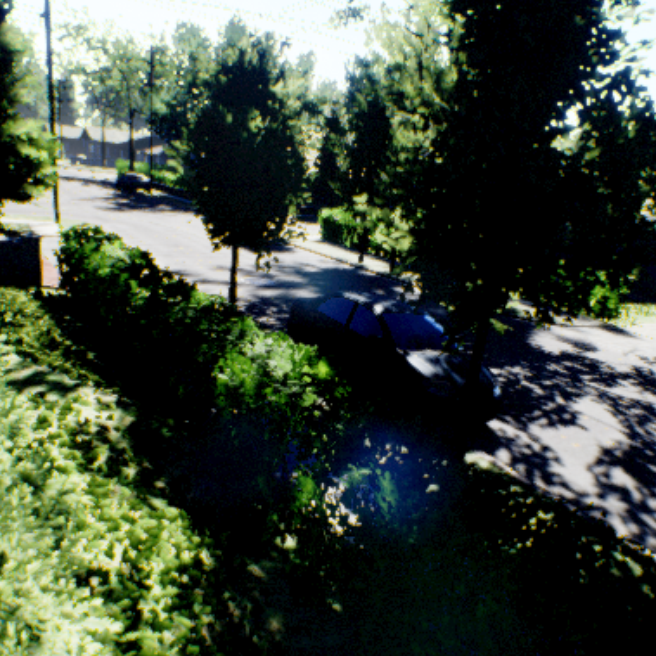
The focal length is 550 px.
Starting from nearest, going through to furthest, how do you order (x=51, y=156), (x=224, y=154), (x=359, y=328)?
(x=359, y=328) < (x=224, y=154) < (x=51, y=156)

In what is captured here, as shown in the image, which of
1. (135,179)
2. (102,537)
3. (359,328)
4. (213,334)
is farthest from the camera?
(135,179)

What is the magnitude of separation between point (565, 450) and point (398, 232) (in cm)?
473

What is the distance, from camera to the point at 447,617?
3.29m

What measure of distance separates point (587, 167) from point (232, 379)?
4693mm

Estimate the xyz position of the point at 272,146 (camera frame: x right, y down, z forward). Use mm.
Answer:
(-1160, -3841, 12274)

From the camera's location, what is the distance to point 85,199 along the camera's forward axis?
135ft

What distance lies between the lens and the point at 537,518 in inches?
154

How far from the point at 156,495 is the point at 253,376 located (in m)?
1.57

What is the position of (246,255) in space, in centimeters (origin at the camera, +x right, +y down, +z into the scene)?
(-355, -310, 2502)

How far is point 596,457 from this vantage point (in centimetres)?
876

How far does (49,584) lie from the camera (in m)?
2.69

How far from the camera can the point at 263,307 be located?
633 inches

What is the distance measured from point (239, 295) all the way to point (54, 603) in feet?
48.3

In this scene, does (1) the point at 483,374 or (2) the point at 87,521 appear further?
(1) the point at 483,374

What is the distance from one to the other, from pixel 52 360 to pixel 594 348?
45.8ft

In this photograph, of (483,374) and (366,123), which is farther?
(366,123)

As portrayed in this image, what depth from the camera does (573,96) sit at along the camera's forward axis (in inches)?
289

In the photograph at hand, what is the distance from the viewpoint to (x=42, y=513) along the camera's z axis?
120 inches

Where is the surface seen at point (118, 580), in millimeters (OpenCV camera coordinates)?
(-1495, 1826, 3900)

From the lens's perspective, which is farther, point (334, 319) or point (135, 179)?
point (135, 179)

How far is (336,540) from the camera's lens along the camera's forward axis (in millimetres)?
4515

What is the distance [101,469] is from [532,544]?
13.5ft
